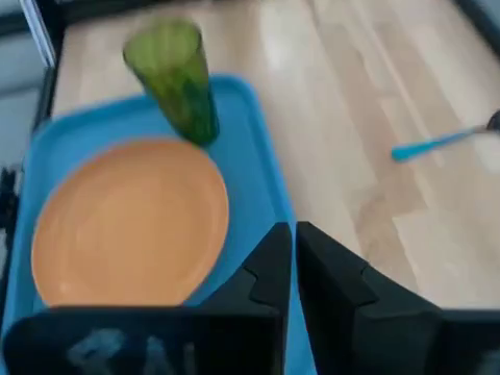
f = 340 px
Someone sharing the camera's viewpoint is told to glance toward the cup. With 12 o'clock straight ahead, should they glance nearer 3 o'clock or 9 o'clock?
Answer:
9 o'clock
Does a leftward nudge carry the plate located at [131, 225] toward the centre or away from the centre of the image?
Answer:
away from the centre
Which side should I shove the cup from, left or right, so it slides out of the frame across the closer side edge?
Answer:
right
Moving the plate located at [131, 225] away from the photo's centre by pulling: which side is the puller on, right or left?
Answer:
left
